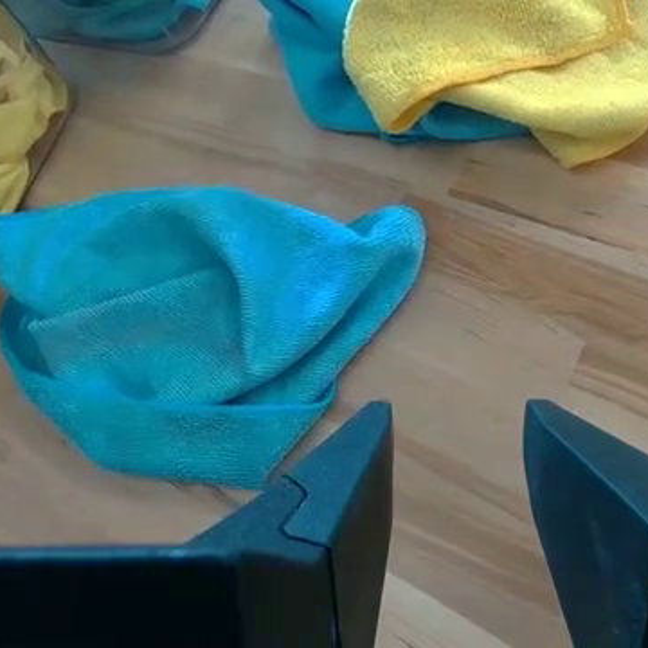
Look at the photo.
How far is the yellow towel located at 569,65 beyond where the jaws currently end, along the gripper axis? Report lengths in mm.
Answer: 226 millimetres.
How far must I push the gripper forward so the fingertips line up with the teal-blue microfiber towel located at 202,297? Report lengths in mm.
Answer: 187 millimetres.
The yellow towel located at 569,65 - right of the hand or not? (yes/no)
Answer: Yes.
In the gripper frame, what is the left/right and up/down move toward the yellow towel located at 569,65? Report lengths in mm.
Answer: 69 millimetres right and 75 millimetres up.
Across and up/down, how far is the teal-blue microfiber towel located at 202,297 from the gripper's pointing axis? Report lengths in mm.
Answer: 117 millimetres left and 36 millimetres down.
